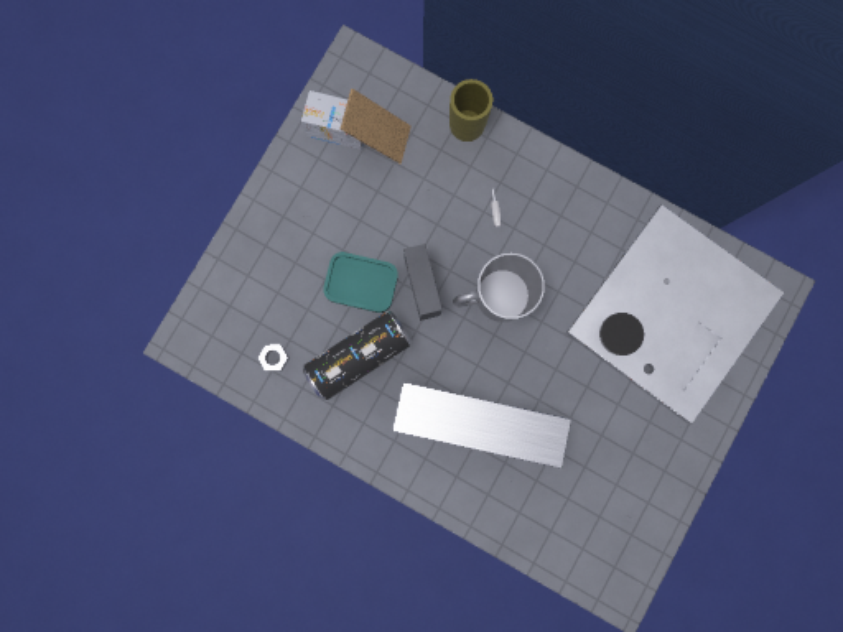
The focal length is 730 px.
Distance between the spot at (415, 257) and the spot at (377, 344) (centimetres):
11.7
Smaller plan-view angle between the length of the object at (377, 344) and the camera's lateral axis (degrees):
33
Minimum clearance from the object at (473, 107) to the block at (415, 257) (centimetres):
16.0
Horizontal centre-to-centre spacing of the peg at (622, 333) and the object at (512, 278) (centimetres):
15.8
